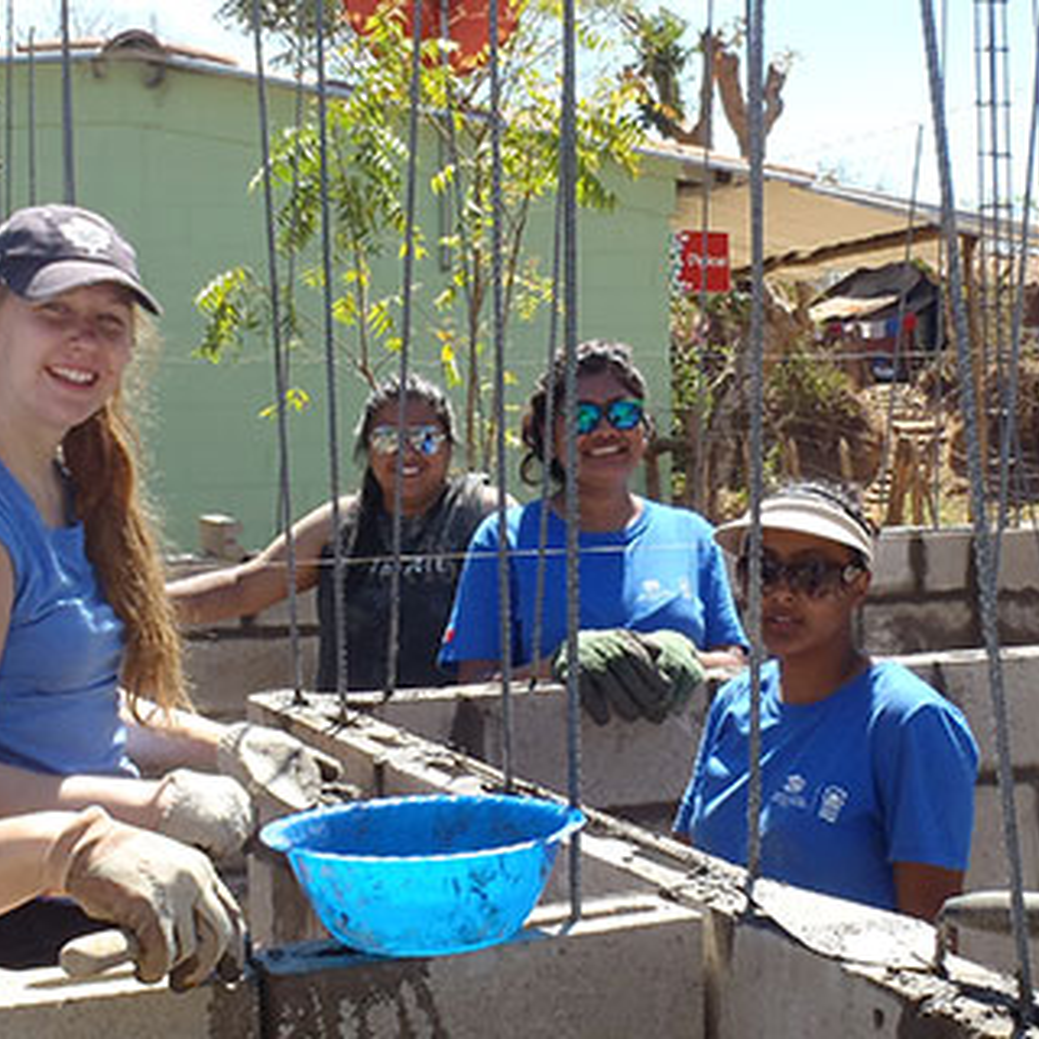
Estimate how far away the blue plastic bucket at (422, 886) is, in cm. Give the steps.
Edge pixels: (260, 842), (586, 822)
Physical span: about 33.3 cm
Span in the image = sqrt((586 - 260)^2 + (842 - 822)^2) = 327 px
Focal length: about 1920 px
Distance = focal length * physical span / span in the image = 1920 * 33.3 / 327 = 195.5 cm
